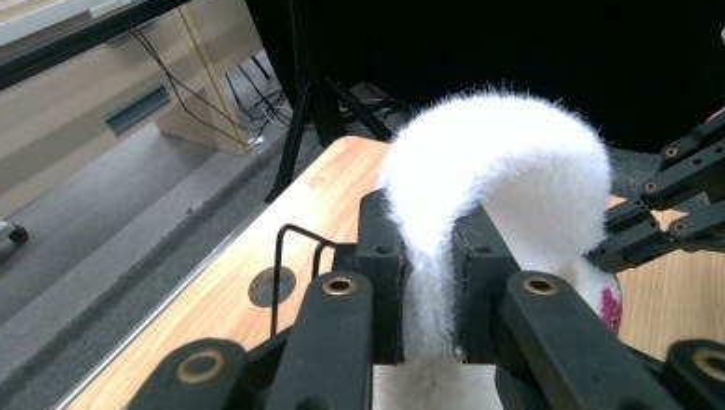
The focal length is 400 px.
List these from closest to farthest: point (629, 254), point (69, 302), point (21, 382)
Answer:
point (629, 254) → point (21, 382) → point (69, 302)

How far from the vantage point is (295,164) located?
59.52 inches

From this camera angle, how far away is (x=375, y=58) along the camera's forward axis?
1.502 m

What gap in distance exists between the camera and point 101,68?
1153mm

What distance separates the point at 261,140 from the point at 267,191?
0.327 m

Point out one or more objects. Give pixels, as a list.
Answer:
- fabric (511, 163)

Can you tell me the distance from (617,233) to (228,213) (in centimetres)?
132.9

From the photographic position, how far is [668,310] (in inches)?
12.68

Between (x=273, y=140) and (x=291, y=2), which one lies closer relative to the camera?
(x=291, y=2)

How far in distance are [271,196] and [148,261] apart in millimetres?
436

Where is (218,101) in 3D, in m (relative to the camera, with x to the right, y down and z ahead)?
(-0.531, -0.385, 1.502)

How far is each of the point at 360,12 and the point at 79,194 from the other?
1.317m

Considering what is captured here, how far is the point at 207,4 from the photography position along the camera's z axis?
138.1 centimetres

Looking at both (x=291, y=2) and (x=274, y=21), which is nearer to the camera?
(x=291, y=2)

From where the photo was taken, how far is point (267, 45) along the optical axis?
137.8cm

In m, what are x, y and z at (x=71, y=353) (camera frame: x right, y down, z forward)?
(-0.786, 0.401, 1.110)

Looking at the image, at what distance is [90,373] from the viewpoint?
1.057 metres

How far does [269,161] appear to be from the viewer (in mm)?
1580
